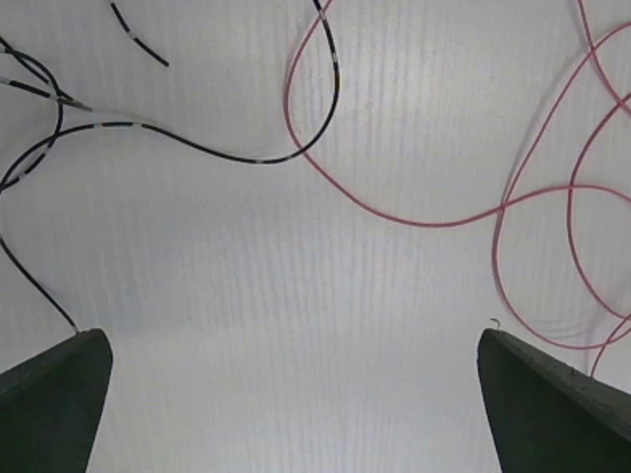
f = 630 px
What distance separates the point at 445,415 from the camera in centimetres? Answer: 29.6
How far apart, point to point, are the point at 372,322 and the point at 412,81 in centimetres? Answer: 10.1
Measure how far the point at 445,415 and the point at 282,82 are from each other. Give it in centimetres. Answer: 17.0
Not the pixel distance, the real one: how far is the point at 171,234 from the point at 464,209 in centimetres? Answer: 12.0
